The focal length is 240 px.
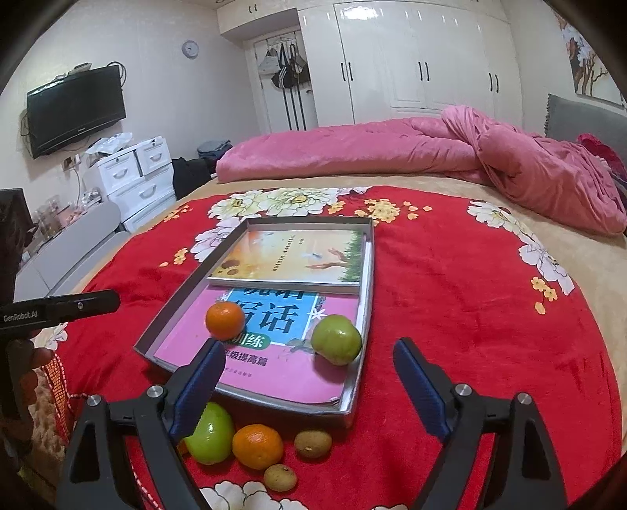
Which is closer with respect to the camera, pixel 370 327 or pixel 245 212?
pixel 370 327

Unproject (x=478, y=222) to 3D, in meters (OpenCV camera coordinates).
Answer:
(0.286, -0.088, 0.331)

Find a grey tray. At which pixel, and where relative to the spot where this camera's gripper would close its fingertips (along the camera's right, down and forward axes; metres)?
(173, 306), offset (-0.170, 0.003, 0.128)

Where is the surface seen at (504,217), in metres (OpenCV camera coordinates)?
(0.364, -0.107, 0.336)

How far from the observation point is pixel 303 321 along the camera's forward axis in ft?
0.812

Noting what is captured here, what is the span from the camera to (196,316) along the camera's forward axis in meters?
0.270

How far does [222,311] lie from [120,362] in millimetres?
164

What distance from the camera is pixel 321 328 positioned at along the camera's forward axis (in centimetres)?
19.5

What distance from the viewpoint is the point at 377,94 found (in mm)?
1904

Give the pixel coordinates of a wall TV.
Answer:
(77,110)

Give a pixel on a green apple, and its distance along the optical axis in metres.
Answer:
(336, 339), 0.180 metres

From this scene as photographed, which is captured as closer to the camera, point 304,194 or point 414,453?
point 414,453

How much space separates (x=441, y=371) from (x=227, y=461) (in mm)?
173

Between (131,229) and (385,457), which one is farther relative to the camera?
(131,229)

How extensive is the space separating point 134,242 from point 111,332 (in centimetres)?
30.4

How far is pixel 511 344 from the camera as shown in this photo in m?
0.170

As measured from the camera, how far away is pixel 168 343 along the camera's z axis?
236 mm

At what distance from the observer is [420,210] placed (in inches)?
15.32

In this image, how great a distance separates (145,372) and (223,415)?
128 mm

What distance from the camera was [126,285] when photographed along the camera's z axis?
0.341 m
